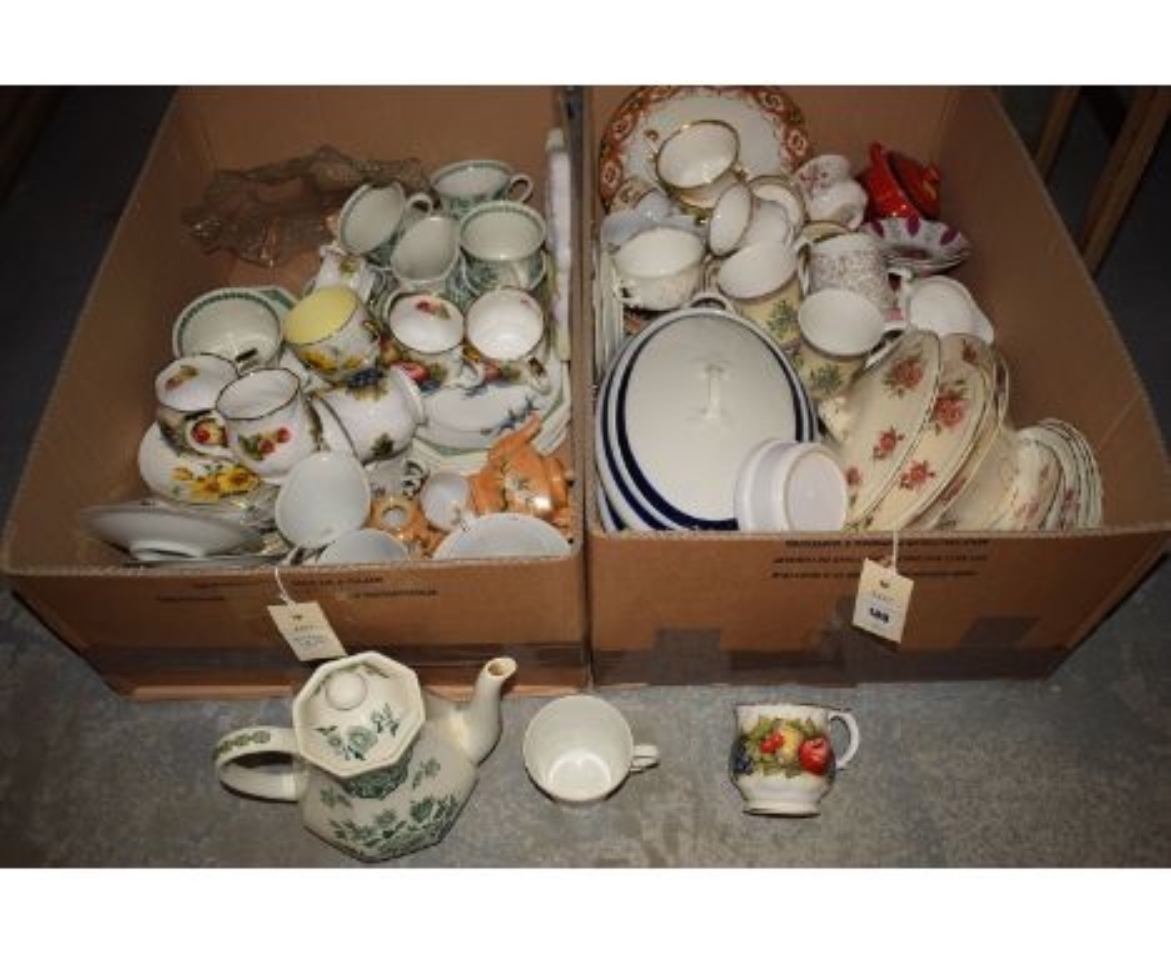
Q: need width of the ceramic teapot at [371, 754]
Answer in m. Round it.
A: About 0.20 m.
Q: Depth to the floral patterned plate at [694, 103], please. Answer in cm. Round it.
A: Close to 132 cm.
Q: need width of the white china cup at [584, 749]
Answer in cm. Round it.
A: Just about 9 cm.
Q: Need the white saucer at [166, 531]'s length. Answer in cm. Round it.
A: My estimate is 15 cm.
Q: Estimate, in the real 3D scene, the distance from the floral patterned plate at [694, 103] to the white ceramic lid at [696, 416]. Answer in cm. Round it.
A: Roughly 46 cm.
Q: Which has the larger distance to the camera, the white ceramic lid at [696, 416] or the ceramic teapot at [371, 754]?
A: The white ceramic lid is the farther one.
